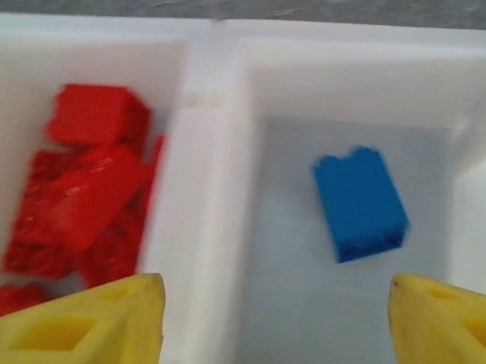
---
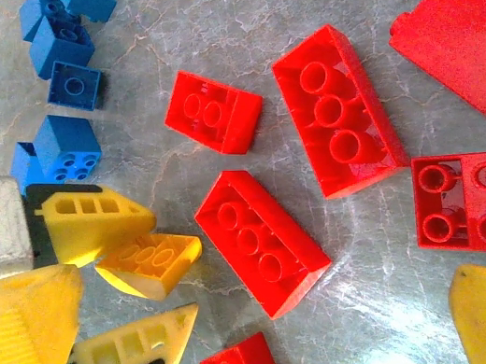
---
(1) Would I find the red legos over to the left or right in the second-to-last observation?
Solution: left
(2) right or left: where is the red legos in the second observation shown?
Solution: right
